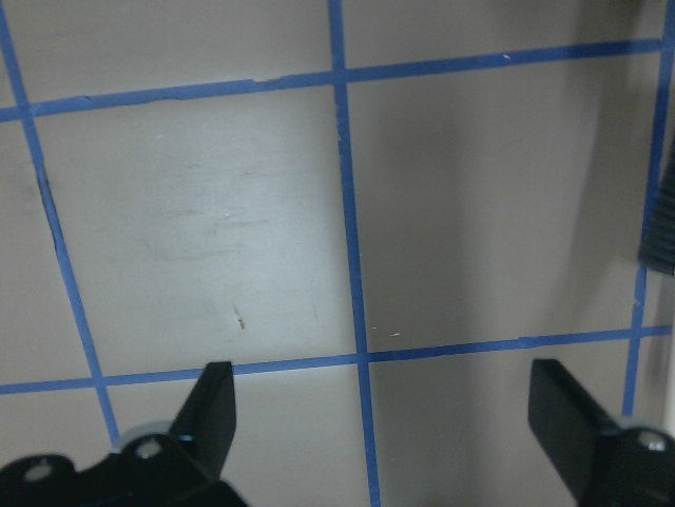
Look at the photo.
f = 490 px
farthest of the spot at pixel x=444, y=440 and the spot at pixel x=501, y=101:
The spot at pixel x=444, y=440.
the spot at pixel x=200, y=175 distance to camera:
384mm.
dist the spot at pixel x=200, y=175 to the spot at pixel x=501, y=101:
236mm.
